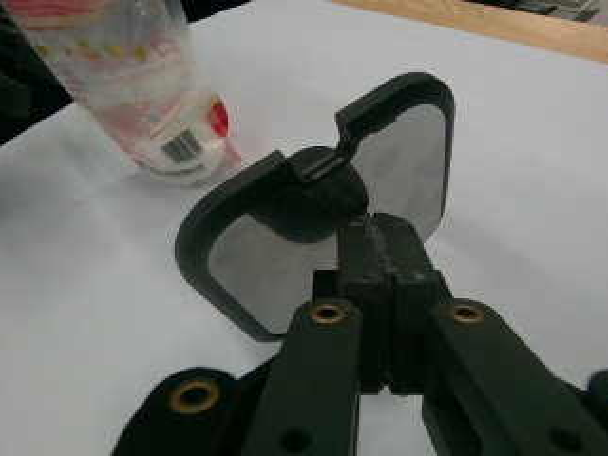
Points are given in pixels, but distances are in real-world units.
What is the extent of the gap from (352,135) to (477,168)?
0.186 m

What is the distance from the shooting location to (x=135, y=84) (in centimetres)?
26.9

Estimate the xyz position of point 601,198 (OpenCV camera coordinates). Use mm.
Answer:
(171, -17, 223)

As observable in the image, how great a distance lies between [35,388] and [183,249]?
23.6 cm

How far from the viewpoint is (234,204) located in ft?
0.335

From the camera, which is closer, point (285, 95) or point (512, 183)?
point (512, 183)

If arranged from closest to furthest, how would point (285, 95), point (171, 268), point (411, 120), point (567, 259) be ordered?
point (411, 120)
point (567, 259)
point (171, 268)
point (285, 95)

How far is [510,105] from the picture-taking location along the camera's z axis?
289 mm

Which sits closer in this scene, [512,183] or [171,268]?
[512,183]

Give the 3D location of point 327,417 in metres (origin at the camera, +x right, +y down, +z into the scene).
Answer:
(0.003, 0.023, 0.051)

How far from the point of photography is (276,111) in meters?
0.373

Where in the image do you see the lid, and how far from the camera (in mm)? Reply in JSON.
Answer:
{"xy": [316, 228], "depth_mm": 130}

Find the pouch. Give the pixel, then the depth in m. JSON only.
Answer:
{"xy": [128, 86], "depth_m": 0.270}

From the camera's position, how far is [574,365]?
0.178 meters

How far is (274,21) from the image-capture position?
484 mm

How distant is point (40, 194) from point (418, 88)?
1.320 feet

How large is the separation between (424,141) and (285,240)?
6.2 centimetres

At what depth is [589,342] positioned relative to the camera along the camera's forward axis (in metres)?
0.181

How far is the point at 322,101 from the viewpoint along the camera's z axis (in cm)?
36.2
